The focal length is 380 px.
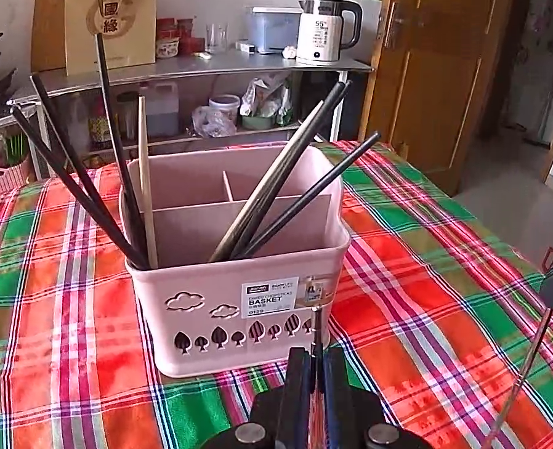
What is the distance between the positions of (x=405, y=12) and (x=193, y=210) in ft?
4.328

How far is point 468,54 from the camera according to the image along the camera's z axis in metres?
1.446

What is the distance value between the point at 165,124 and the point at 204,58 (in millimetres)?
318

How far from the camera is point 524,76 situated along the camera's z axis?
9.318 ft

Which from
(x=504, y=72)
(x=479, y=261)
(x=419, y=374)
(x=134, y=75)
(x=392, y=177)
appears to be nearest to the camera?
(x=419, y=374)

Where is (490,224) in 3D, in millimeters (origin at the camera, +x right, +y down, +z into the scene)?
(1169, -20, 1846)

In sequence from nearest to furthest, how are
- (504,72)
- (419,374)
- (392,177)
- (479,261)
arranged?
(419,374) < (479,261) < (392,177) < (504,72)

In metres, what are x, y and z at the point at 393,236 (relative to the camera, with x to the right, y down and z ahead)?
(0.141, 0.014, 0.443)

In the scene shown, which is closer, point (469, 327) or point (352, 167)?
point (469, 327)

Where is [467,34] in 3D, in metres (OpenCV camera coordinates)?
(0.807, -0.866, 1.369)

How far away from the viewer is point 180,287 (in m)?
0.229

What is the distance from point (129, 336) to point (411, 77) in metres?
1.444

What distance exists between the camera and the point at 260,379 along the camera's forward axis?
0.910ft

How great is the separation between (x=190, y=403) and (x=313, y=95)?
4.892 feet

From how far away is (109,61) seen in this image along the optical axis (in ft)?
3.610

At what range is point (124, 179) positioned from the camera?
0.746 ft

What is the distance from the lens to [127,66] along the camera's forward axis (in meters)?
1.139

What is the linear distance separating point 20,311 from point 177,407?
0.199 m

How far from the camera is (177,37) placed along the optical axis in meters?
1.272

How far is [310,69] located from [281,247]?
1.031m

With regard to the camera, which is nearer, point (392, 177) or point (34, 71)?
point (392, 177)

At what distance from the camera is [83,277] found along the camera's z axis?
1.158 feet

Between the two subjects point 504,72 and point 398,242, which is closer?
point 398,242
